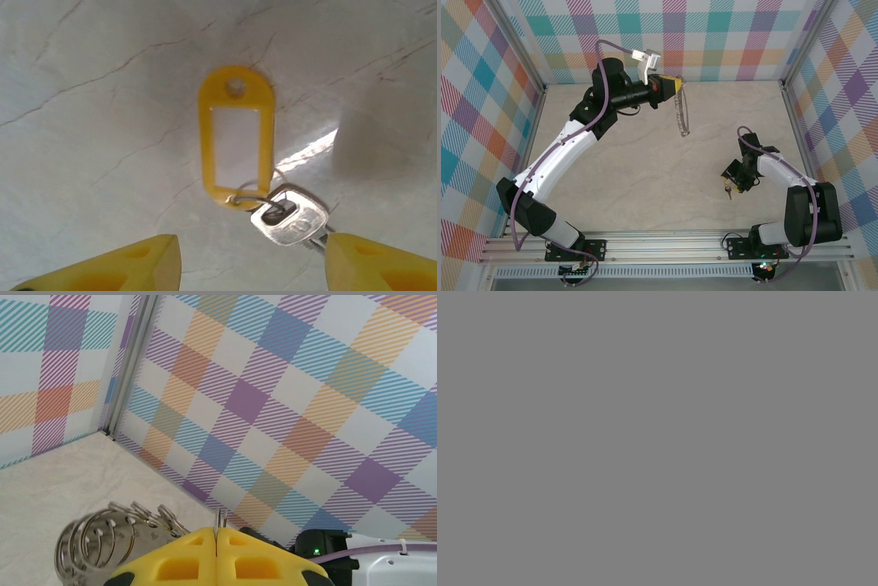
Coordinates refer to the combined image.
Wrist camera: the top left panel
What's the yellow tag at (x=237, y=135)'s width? 0.02 m
